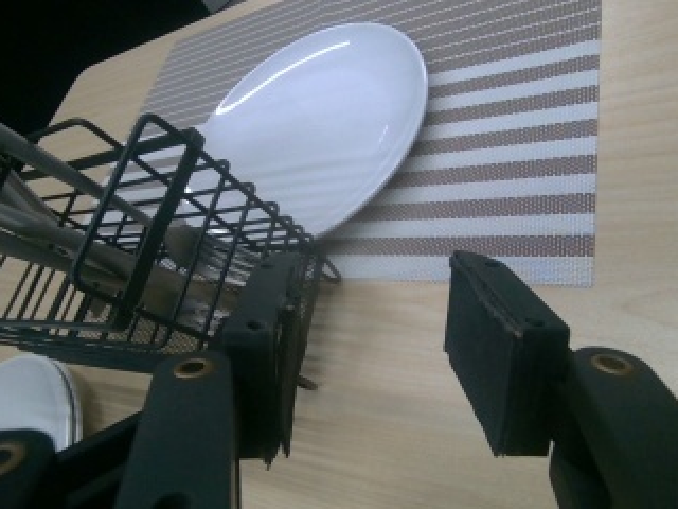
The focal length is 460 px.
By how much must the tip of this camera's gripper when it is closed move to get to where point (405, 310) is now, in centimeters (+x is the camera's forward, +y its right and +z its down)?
(12.8, 2.7, 2.2)

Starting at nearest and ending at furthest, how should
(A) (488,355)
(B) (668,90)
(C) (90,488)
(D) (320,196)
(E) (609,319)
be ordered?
(C) (90,488)
(A) (488,355)
(E) (609,319)
(B) (668,90)
(D) (320,196)

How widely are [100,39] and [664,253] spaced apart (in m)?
1.629

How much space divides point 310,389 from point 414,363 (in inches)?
2.19

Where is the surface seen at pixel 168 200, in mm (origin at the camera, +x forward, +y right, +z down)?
(158, -59, -19)

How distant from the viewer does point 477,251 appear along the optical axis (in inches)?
9.30

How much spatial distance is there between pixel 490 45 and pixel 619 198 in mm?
140

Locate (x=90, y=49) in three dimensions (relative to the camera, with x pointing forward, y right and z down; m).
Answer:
(1.386, -0.758, -0.623)

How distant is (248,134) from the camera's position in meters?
0.370

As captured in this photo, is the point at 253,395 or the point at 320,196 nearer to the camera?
the point at 253,395

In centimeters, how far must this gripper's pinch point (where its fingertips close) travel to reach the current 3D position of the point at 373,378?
13.2

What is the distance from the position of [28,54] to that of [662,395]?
160.9cm

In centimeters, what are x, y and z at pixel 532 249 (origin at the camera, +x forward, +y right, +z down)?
(22.3, 9.3, -0.2)

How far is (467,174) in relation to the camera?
260mm

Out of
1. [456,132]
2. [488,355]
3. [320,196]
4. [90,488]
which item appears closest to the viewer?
[90,488]

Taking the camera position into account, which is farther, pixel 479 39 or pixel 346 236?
pixel 479 39

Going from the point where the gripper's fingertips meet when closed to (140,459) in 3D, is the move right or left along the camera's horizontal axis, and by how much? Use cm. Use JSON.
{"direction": "left", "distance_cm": 3.0}

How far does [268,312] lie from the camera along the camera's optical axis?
0.260ft

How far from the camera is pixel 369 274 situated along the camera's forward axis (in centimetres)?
26.2

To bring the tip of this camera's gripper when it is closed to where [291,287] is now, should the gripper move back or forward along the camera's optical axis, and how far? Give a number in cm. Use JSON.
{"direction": "back", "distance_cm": 2.1}

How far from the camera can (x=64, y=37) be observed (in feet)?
4.355

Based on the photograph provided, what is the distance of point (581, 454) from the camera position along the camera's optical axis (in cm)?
6.5

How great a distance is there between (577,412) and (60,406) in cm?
34.3

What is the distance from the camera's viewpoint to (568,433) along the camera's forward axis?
0.223ft

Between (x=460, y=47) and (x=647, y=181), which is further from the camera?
(x=460, y=47)

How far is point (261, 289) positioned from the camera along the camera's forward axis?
0.287 feet

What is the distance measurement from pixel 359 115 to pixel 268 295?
25.7 cm
